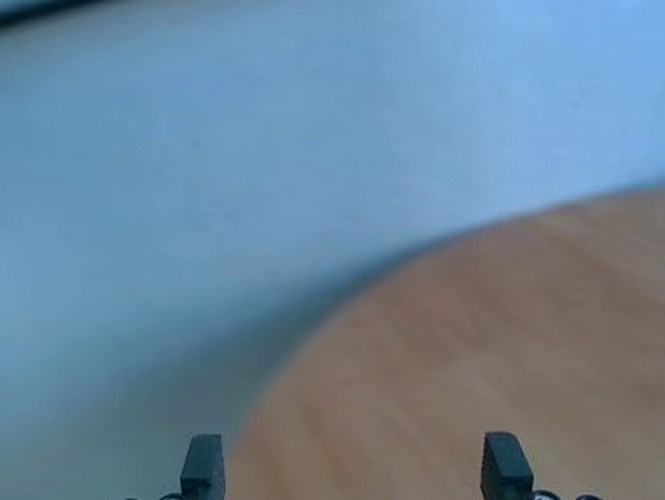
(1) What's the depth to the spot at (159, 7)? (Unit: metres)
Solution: 0.410 metres
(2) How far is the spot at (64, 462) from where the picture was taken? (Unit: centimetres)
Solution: 62.7 centimetres
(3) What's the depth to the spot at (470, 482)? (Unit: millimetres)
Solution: 356 millimetres
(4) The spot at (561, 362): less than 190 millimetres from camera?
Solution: no
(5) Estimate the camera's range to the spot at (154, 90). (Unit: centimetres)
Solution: 44.0 centimetres
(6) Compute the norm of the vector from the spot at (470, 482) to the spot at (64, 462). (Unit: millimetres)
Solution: 439 millimetres
